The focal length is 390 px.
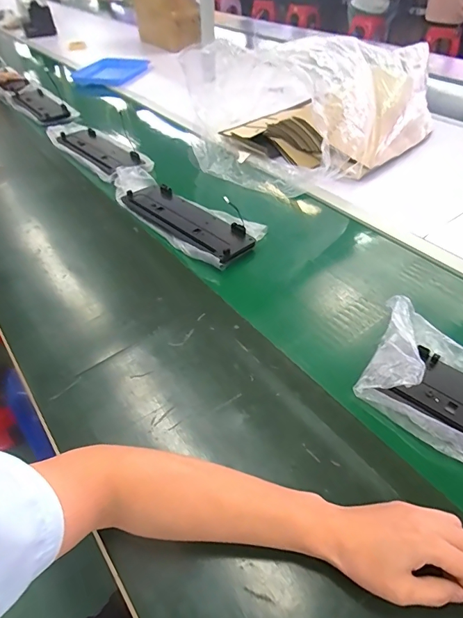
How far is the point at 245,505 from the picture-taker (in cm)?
40.1

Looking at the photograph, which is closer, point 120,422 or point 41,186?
point 120,422

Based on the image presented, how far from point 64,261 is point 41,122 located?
0.742 m

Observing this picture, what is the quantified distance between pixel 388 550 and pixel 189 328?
1.327 ft

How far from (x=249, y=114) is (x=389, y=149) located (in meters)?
0.469

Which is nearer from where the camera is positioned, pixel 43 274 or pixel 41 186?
pixel 43 274

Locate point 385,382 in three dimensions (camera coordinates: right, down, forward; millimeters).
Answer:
(213, 101, 536)

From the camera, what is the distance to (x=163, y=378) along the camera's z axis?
577mm

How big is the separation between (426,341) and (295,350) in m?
0.202

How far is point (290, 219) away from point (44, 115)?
3.029 ft

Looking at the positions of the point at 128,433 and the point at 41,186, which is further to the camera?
the point at 41,186

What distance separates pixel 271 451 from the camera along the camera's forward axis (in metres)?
0.505

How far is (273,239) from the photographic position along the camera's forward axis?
112.9cm

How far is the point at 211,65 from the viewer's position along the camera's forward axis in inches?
40.83

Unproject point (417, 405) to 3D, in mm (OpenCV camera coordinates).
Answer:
(250, 129, 521)

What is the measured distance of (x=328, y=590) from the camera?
39.6 cm

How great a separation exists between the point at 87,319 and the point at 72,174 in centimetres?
53.8

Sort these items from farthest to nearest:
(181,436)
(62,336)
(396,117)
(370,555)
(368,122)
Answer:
(396,117) → (368,122) → (62,336) → (181,436) → (370,555)

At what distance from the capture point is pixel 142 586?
0.394 metres

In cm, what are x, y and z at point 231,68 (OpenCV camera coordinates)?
(0.1, -66.5, 107.4)

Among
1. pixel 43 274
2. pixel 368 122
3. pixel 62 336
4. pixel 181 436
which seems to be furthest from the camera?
pixel 368 122

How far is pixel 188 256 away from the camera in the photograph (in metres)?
0.785

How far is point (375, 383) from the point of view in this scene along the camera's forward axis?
54.2cm
